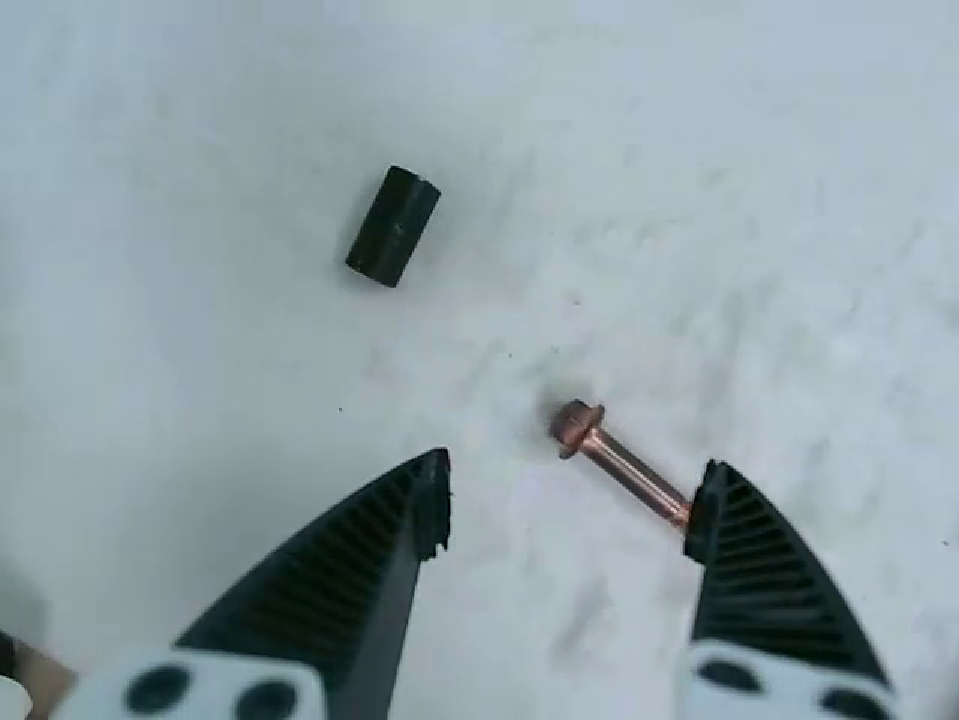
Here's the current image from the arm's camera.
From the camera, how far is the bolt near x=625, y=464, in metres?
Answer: It's roughly 0.223 metres from the lens.
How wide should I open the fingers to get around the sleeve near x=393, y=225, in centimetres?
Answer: roughly 1.9 centimetres
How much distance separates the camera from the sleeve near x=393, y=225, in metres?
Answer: It's roughly 0.222 metres from the lens.
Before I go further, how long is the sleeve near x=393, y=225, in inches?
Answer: I'd guess 1.4 inches.
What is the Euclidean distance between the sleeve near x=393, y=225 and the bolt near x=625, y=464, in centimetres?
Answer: 11.0 centimetres
